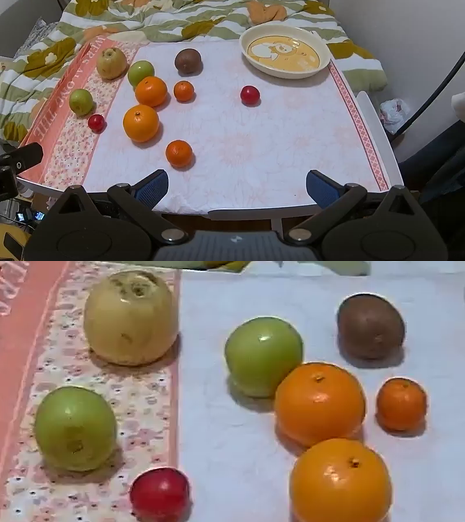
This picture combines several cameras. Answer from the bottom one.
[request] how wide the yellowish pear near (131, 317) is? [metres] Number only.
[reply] 0.069
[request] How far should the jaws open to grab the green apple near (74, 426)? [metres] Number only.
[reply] 0.050
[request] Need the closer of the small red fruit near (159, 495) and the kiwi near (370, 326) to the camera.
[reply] small red fruit
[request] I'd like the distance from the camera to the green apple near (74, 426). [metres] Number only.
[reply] 0.353
